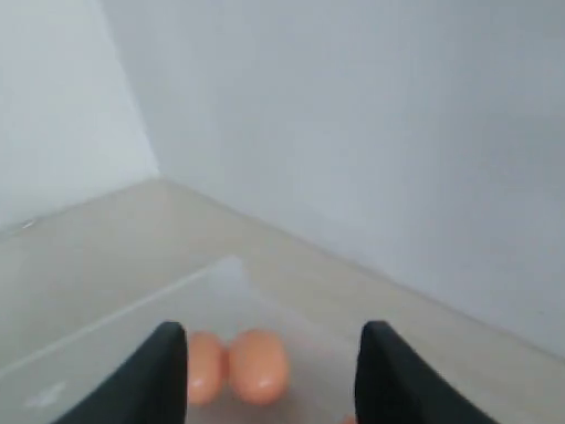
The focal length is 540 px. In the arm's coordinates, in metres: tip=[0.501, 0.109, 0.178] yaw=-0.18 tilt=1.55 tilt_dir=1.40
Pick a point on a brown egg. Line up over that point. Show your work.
Brown egg: at (259, 364)
Where the gripper would land: below the image
Error right in the image ≈ -0.040 m
Error up in the image ≈ 0.207 m
Image right, in the arm's axes = (cos(yaw), sin(yaw)) = (cos(-0.18), sin(-0.18)) = (0.984, -0.179)
Image up, in the arm's axes = (-sin(yaw), cos(yaw)) = (0.179, 0.984)
Move = error right × image right + error up × image up = -0.040 × (0.984, -0.179) + 0.207 × (0.179, 0.984) = (-0.002, 0.211) m
New position = tip + move = (0.501, 0.109) + (-0.002, 0.211) = (0.499, 0.320) m
Distance to move = √((-0.002)² + 0.211²) = 0.211 m
Lined up before moving (within 0.02 m)? 0.211 ≥ 0.02, so no
